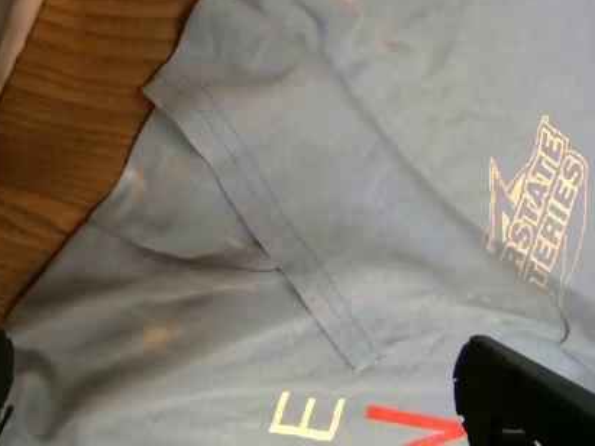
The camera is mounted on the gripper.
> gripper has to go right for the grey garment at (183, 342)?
no
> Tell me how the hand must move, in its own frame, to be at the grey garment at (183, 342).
left: 24 mm; down: 84 mm; forward: 89 mm
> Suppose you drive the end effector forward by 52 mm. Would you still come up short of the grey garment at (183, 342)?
yes
